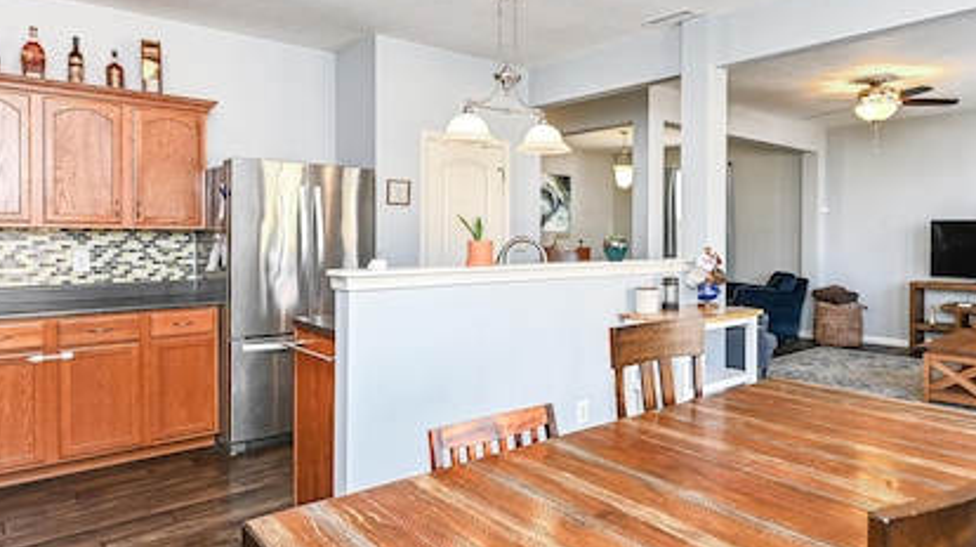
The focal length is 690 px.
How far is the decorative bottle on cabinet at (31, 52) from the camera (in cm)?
384.5
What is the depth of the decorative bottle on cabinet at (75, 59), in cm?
399.2
